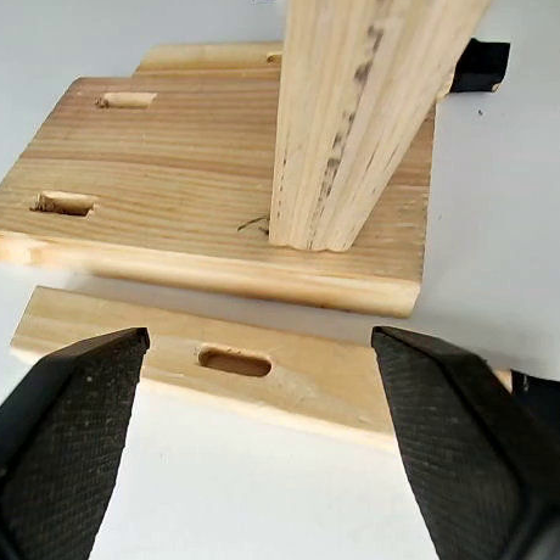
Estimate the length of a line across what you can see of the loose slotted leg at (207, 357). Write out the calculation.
Actual size ≈ 3.6 cm
Opposite edges: (199, 400), (216, 319)
Size in pixels = sqrt((216 - 199)^2 + (400 - 319)^2) = 83 px
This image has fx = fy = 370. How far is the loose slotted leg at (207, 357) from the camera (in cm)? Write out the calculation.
Depth = focal length * actual size / size in pixels = 370 * 3.6 / 83 = 16.0 cm
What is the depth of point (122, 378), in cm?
8.6
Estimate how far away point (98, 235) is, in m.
0.182
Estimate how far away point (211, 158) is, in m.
0.196
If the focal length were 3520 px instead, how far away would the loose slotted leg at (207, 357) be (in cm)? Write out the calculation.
Depth = focal length * actual size / size in pixels = 3520 * 3.6 / 83 = 152.7 cm
